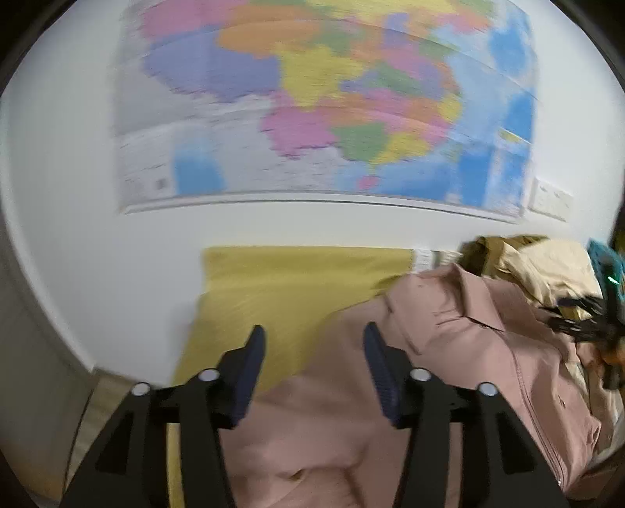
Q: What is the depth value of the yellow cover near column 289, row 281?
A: 42.4 centimetres
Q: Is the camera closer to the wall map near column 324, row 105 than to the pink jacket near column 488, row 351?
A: No
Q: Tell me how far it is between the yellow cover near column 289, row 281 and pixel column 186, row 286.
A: 30.5 centimetres
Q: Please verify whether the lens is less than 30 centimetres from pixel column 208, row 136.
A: No
